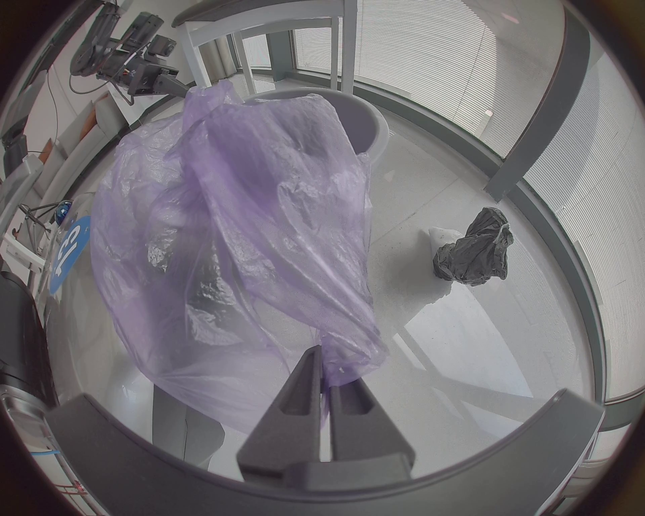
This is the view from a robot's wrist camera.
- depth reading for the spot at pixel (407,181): 0.422 m.
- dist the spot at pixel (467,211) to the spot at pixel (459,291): 0.233 m.
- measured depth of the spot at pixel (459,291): 0.302 m.
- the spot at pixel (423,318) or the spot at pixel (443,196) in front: The spot at pixel (423,318).
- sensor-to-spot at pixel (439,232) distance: 0.318 m.
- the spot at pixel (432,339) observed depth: 0.271 m.
